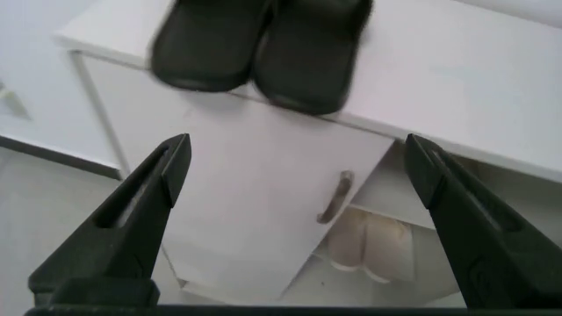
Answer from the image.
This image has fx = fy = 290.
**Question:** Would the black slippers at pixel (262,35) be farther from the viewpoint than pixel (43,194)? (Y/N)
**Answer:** N

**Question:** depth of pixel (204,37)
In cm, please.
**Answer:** approximately 21.8cm

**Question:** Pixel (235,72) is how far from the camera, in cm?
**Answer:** approximately 20.8cm

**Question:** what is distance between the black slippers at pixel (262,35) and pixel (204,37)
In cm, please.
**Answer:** approximately 4.9cm

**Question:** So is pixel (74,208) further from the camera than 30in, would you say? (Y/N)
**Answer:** Y

